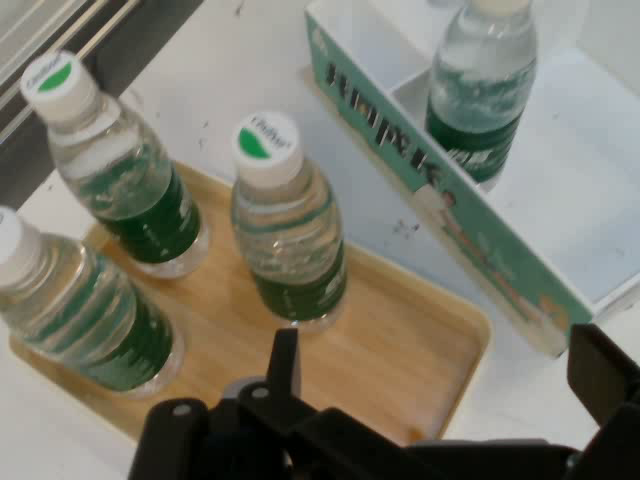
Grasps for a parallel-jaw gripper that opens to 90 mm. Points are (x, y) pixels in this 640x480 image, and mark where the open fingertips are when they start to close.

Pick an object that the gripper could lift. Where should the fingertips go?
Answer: [[18, 136], [136, 105]]

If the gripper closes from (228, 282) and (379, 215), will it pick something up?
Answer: No

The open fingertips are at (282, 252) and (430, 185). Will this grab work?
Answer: No

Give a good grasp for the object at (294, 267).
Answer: [[222, 228], [322, 131]]

